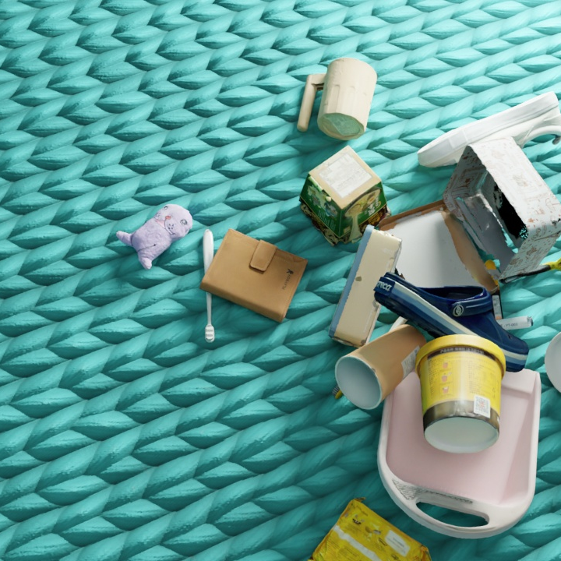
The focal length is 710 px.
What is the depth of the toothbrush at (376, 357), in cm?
104.5
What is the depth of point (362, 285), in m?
0.993
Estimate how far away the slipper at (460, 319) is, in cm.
97.5
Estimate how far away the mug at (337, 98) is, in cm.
116.5
